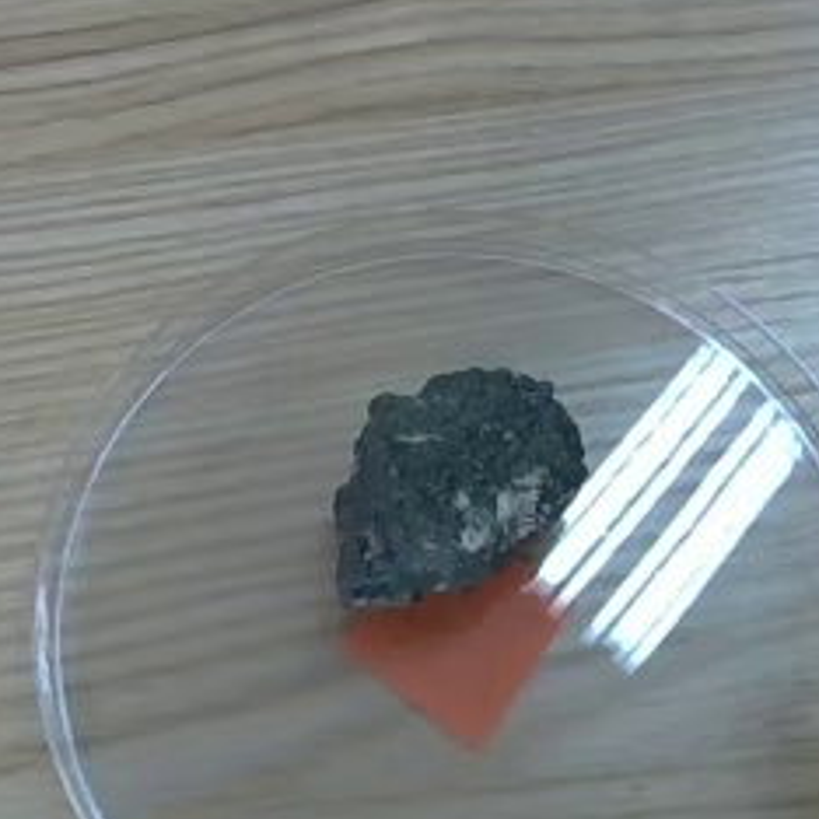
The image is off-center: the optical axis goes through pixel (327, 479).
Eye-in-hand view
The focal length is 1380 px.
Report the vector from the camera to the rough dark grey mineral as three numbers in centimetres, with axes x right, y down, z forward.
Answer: (1.6, -0.2, 15.6)
